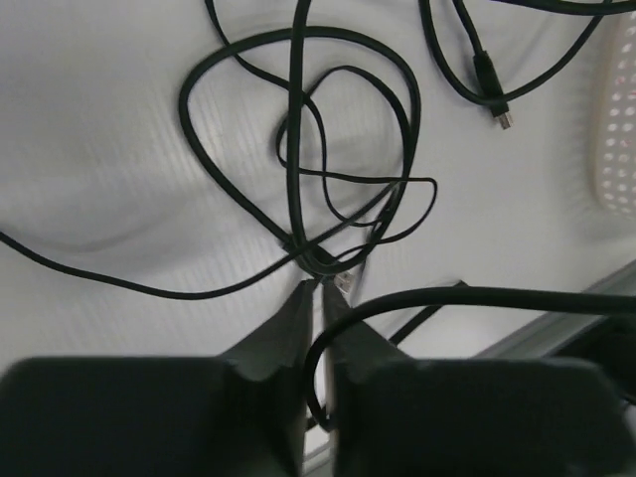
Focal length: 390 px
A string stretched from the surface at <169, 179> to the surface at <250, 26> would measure 8 cm.
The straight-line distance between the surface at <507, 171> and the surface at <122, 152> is 25 cm.
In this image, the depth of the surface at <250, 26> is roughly 19 cm.
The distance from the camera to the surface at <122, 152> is 17 cm.
